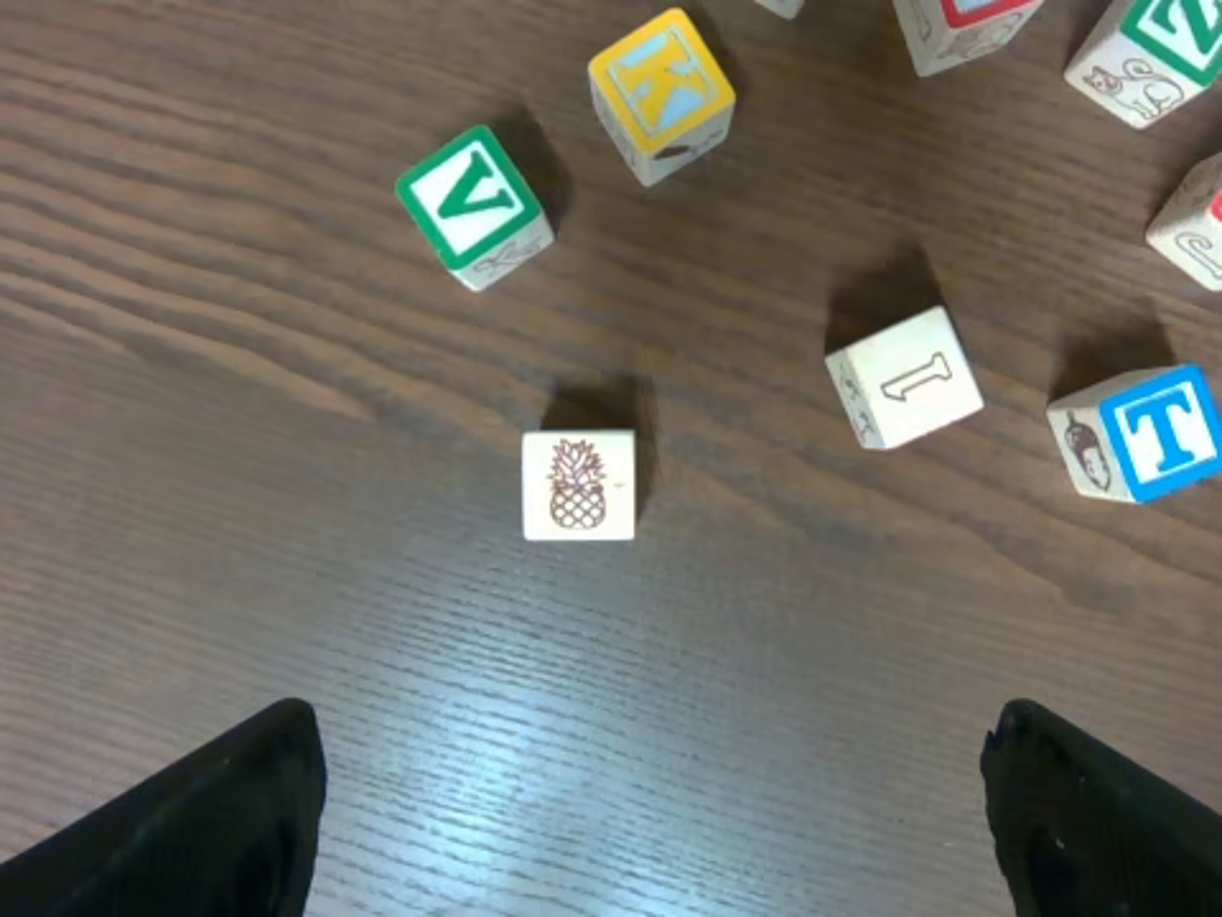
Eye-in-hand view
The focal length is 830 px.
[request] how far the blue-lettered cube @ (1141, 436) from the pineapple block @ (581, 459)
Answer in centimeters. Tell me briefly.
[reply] About 15.2cm, straight-line.
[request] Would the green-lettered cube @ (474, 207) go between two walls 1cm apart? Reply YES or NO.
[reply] NO
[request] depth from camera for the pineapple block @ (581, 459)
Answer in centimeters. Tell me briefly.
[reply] Maybe 22.3cm.
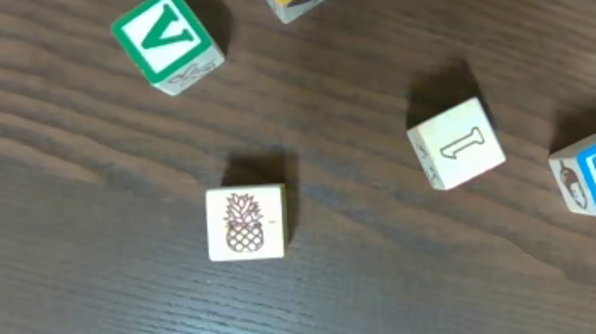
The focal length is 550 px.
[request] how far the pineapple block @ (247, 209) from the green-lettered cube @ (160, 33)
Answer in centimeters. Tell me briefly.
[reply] About 7.8cm, straight-line.
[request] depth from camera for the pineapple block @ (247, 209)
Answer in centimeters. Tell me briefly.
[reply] Maybe 22.3cm.
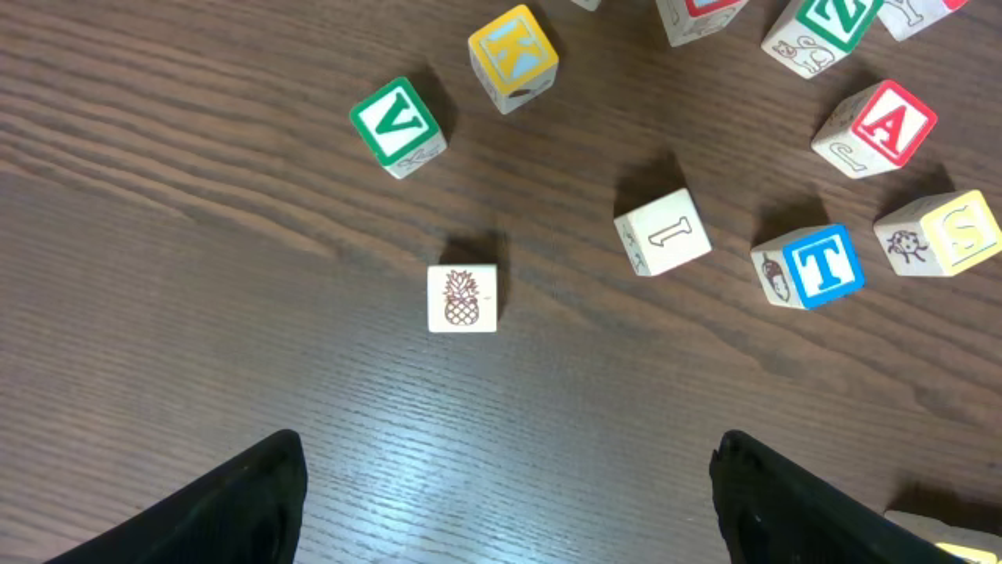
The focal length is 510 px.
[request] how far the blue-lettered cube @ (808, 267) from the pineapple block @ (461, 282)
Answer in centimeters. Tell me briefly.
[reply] About 15.3cm, straight-line.
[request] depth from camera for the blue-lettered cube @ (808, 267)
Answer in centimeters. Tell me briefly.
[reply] Maybe 22.2cm.
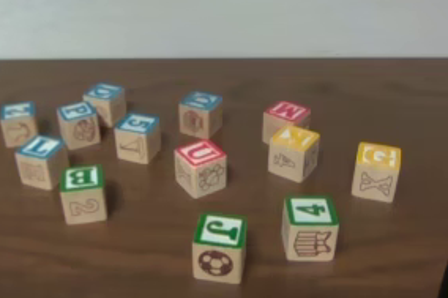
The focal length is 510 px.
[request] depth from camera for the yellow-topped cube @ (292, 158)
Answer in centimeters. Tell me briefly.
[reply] Maybe 39.6cm.
